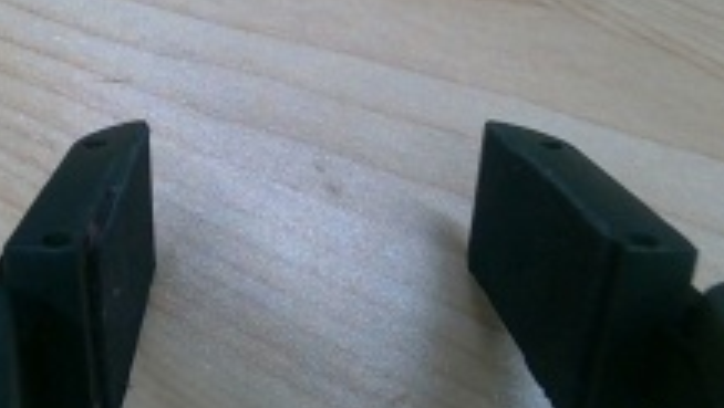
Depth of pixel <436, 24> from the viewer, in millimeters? 133 mm, roughly.
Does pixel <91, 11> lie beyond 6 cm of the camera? Yes.
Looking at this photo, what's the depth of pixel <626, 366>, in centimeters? Close to 7.6 cm.
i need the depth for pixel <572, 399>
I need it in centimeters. Roughly 7.9 cm from the viewpoint.
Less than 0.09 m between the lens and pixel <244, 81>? No.
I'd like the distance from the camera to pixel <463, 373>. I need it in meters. I'd estimate 0.106 m.
